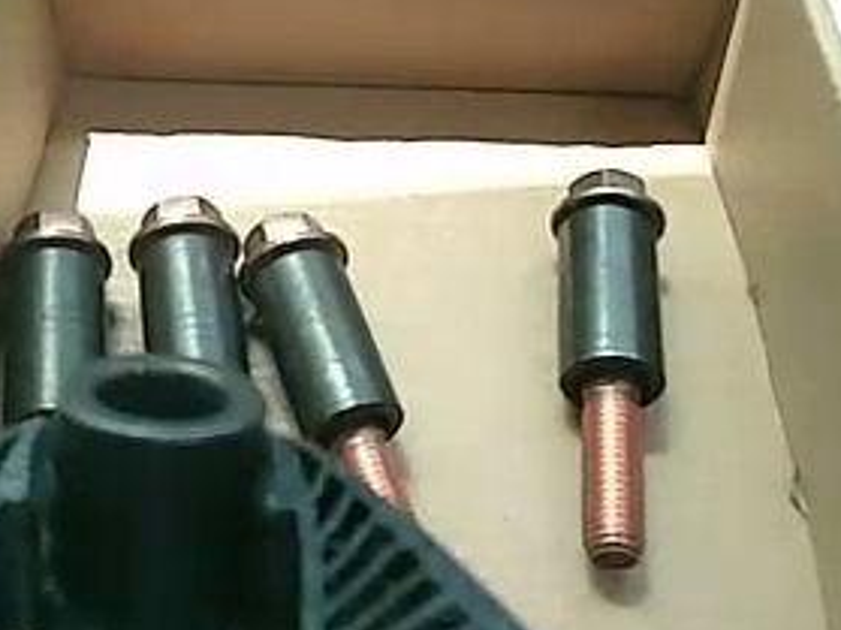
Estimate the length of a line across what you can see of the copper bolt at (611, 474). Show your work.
Real span ≈ 3.2 cm
Opposite edges: (611, 381), (611, 568)
Span in pixels = 568 - 381 = 187 px
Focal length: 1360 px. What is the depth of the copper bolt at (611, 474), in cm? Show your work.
Distance from the camera = focal length × real span / span in pixels = 1360 × 3.2 / 187 = 23.3 cm
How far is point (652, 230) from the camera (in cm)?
25.1
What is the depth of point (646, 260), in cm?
24.5
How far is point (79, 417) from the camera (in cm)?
11.5
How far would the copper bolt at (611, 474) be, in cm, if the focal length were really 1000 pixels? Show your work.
Distance from the camera = focal length × real span / span in pixels = 1000 × 3.2 / 187 = 17.1 cm
